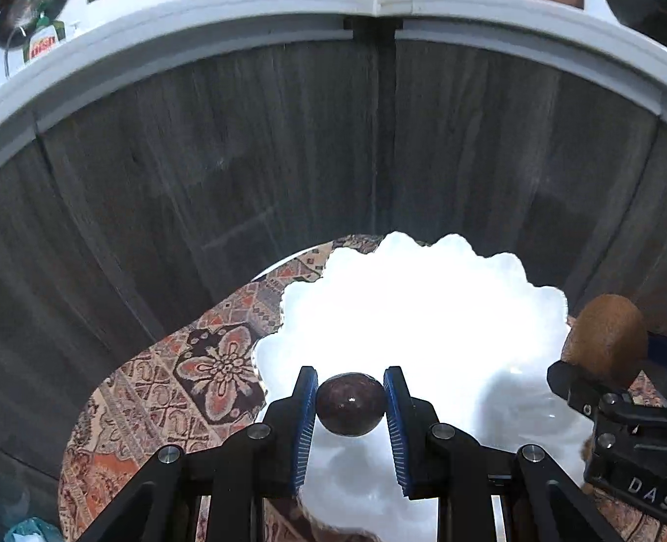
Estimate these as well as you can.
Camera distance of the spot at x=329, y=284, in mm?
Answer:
Depth: 277 mm.
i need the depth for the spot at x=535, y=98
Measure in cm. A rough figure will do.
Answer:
Maybe 24 cm.
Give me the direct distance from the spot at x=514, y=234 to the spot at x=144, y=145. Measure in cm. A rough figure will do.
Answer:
I'd say 46 cm.
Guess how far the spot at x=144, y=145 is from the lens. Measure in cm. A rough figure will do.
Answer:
It's about 25 cm away.
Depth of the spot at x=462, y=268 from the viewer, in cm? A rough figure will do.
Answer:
The depth is 29 cm.
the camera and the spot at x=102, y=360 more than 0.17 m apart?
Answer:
yes
